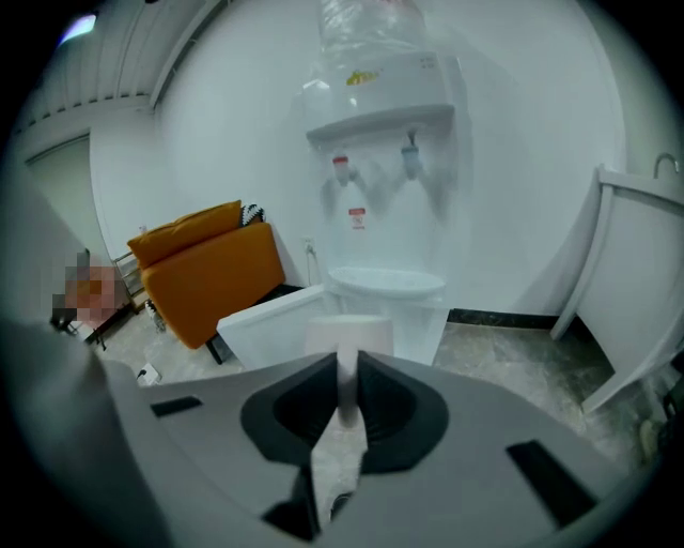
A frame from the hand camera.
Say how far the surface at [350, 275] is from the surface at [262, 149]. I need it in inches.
33.9

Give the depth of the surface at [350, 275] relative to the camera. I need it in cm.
33.9

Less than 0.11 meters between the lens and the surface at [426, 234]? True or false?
false

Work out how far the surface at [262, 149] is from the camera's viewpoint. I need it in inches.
26.5

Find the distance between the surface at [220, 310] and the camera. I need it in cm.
65.3

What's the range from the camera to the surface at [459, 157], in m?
0.174

